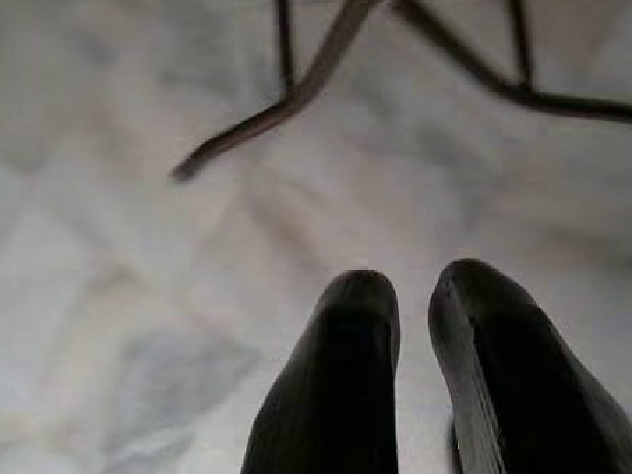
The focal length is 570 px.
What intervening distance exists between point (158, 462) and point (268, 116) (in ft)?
1.506

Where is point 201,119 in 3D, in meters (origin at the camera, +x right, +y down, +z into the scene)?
(-0.159, -0.166, 0.824)

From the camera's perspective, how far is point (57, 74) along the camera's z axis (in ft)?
2.894

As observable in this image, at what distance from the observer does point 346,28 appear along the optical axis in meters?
0.447

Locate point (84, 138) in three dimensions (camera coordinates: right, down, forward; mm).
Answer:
(-332, -142, 859)

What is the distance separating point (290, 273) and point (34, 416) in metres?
0.415

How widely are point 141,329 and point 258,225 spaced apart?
214 mm

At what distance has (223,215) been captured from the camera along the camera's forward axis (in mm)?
791

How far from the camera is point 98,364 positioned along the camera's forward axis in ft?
2.632

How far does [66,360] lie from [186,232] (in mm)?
244

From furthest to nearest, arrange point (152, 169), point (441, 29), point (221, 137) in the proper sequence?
point (152, 169) → point (221, 137) → point (441, 29)

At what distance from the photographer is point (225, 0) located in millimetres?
842

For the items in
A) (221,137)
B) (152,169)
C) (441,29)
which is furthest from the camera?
(152,169)

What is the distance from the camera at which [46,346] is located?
0.829 meters

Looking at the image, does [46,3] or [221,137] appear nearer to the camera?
[221,137]

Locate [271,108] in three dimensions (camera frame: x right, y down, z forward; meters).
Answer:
(-0.048, -0.143, 0.642)

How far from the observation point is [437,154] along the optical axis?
72.8 centimetres

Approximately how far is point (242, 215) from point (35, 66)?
40.4cm

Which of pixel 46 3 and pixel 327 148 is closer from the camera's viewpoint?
pixel 327 148

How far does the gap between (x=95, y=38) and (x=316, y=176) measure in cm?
40.3

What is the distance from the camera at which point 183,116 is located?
0.830 metres

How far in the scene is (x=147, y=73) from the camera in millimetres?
852

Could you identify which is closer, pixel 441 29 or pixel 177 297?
pixel 441 29
